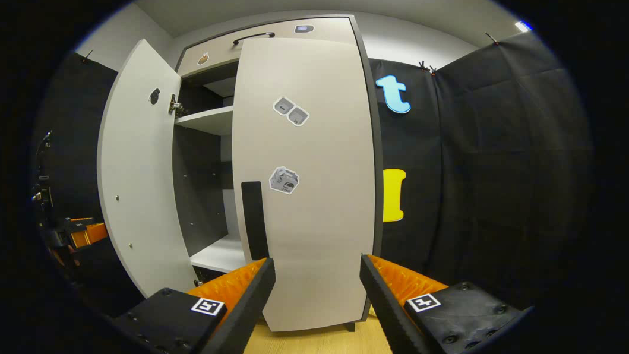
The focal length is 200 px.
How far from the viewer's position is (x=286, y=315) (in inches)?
14.33

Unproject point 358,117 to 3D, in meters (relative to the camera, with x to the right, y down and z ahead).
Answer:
(0.085, -0.129, 0.344)

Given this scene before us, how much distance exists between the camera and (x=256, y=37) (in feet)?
1.19

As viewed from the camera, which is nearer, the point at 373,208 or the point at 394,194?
the point at 373,208

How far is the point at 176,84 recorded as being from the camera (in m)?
0.36

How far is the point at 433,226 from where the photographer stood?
1038 millimetres

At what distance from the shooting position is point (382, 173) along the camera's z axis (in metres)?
0.35

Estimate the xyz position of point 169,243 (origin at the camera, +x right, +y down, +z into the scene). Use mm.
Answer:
(-365, 192, 351)

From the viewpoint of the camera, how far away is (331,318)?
1.207ft

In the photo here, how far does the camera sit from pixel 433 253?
1.02m

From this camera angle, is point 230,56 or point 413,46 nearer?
point 230,56

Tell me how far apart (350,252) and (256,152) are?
287mm

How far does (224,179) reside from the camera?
0.70 metres

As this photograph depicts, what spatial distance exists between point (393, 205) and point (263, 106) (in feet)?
3.18

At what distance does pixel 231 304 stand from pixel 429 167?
1218 mm

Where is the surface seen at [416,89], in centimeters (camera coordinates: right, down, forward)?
(67.3, -64.7, 100.5)

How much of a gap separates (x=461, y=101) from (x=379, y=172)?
99.4 cm

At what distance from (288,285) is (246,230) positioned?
0.18 m

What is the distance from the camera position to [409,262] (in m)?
1.05

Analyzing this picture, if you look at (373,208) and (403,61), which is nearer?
(373,208)

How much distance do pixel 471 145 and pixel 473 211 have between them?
1.318 feet
